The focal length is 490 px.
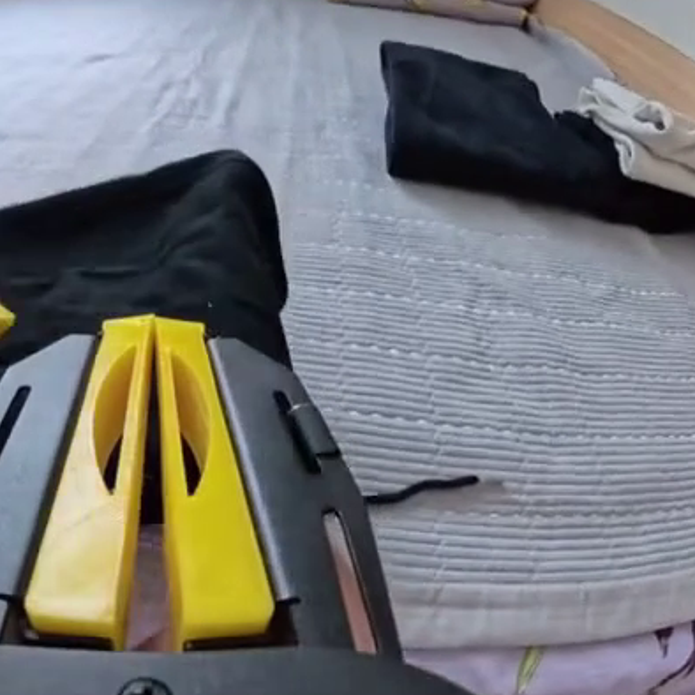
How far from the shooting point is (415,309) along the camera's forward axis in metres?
0.59

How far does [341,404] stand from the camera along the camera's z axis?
48.1 cm

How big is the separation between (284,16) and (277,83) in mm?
722

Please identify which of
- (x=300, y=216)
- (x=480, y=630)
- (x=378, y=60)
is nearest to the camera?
(x=480, y=630)

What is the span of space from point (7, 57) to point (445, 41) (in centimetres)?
138.6

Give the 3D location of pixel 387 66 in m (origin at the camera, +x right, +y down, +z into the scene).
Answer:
(0.112, -0.542, 0.912)

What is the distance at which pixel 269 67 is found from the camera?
42.87 inches

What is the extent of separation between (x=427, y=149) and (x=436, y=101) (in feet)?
0.46

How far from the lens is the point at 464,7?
1.71m

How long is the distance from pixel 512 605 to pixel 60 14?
84.92 inches

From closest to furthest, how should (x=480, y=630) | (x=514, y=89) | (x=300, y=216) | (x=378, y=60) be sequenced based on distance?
(x=480, y=630) → (x=300, y=216) → (x=514, y=89) → (x=378, y=60)

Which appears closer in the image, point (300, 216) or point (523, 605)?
point (523, 605)

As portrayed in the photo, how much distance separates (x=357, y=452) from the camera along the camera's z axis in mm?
453

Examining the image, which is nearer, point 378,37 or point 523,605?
point 523,605

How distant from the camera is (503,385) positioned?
542 millimetres

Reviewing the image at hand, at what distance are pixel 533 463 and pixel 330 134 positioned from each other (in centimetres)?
64.7

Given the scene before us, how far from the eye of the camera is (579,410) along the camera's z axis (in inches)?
21.28

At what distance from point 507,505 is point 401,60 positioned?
31.84 inches

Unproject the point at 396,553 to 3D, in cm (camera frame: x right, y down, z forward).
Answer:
(4.7, 16.5, 40.0)

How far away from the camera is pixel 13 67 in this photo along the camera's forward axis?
1000mm

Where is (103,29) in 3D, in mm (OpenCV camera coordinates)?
(-716, -1054, 1270)

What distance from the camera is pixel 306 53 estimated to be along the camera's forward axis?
1.20 m
